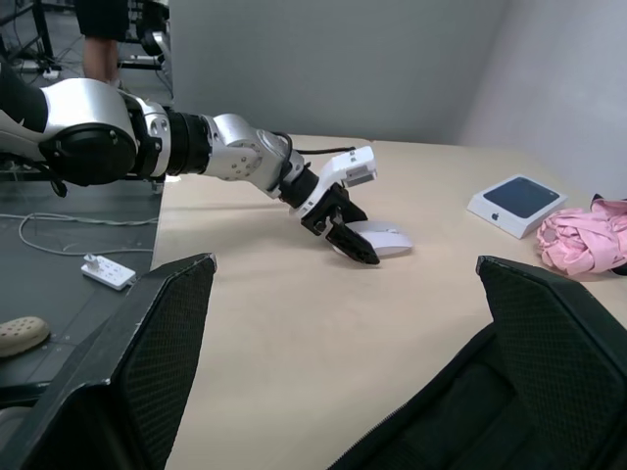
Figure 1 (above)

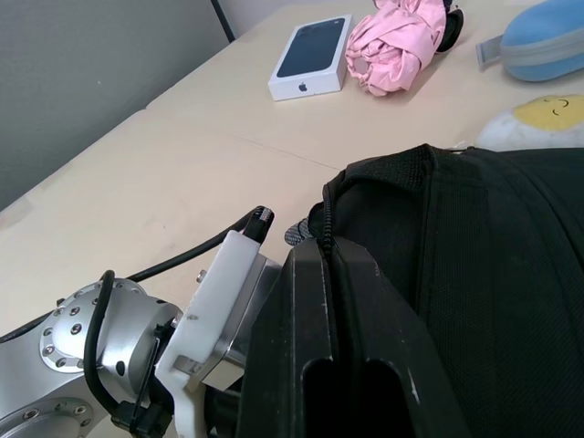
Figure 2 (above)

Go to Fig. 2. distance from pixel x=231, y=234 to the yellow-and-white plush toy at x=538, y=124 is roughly 26.6 centimetres
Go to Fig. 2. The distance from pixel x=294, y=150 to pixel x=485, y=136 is 18.3 centimetres.
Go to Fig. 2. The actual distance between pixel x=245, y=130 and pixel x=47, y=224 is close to 27.9 centimetres.
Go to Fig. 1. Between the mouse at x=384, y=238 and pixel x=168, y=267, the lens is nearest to pixel x=168, y=267.
